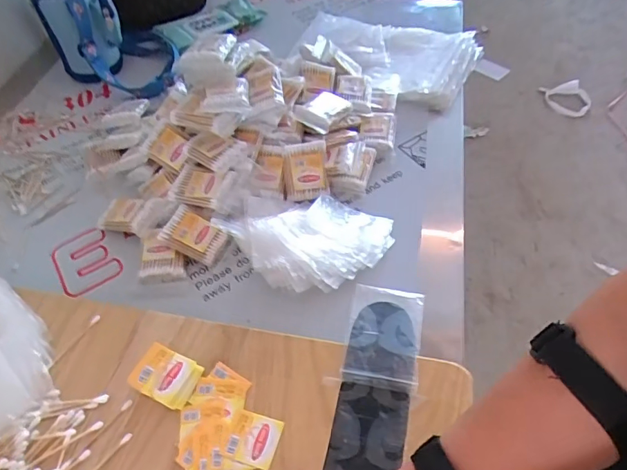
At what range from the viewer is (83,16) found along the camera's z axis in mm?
734

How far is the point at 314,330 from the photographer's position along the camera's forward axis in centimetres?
51.9

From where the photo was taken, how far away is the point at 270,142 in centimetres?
62.9

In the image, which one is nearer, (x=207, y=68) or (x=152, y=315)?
(x=152, y=315)

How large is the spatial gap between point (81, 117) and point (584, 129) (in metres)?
1.33

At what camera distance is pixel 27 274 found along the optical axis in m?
0.57

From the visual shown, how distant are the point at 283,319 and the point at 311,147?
0.23 m

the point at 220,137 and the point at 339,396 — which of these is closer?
the point at 339,396

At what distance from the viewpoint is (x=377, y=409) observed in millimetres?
394

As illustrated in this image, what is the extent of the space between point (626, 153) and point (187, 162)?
1.23 meters

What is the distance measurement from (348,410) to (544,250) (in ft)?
2.92

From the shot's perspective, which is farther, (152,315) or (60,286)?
(60,286)

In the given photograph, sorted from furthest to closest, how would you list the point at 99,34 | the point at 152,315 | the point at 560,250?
the point at 560,250 > the point at 99,34 > the point at 152,315

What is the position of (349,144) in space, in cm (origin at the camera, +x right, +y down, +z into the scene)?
(4.9, -12.5, 64.2)

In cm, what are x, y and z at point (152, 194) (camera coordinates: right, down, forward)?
(-21.3, -5.3, 61.6)

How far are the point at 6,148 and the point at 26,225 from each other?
176mm

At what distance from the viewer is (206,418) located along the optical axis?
0.40m

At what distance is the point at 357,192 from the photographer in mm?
621

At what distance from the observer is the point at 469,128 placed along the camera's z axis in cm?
136.6

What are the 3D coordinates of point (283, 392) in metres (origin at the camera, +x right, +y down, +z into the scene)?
(-0.027, 0.140, 0.415)

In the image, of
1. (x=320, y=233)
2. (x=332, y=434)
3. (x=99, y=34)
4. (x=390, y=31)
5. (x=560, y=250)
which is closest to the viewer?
(x=332, y=434)

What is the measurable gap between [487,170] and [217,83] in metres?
0.90

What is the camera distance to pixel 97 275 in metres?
0.57
